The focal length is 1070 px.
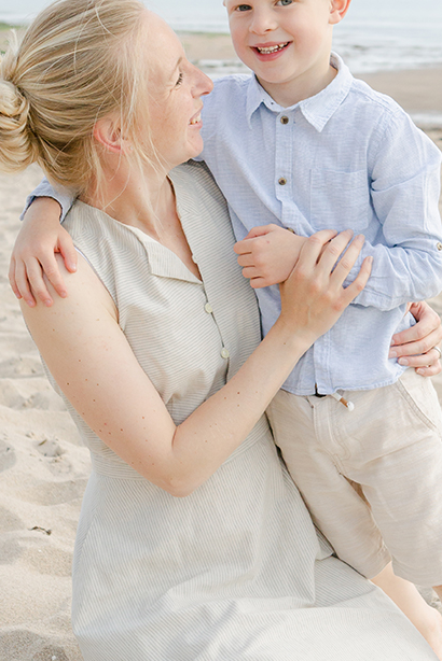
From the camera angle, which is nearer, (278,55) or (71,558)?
(278,55)

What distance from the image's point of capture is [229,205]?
8.03ft

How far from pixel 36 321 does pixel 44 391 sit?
2110 millimetres

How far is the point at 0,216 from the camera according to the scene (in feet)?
24.8

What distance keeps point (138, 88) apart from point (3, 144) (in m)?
0.29

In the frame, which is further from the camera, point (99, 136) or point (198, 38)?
point (198, 38)

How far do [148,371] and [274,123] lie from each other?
0.63m

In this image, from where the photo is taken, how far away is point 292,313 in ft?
7.13

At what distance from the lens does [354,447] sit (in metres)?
2.28

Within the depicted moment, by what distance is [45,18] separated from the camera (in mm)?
2133

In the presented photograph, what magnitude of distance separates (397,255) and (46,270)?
74cm

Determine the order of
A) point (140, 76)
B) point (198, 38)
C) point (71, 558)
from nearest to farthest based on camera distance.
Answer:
point (140, 76)
point (71, 558)
point (198, 38)

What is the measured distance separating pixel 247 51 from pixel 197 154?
264 mm

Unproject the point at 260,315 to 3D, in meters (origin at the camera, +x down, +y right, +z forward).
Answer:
(-0.03, 0.09, 2.40)

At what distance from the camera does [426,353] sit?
235cm

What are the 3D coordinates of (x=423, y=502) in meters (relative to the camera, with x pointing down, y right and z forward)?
(0.37, 0.43, 2.28)

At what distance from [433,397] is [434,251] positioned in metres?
0.35

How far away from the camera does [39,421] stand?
3928 mm

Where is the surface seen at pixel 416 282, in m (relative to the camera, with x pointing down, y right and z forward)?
(-0.10, 0.42, 2.26)

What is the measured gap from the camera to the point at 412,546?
2.30 meters

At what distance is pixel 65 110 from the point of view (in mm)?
2110

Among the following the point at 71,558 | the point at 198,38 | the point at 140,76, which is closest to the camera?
the point at 140,76

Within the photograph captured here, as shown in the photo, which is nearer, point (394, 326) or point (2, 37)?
point (394, 326)
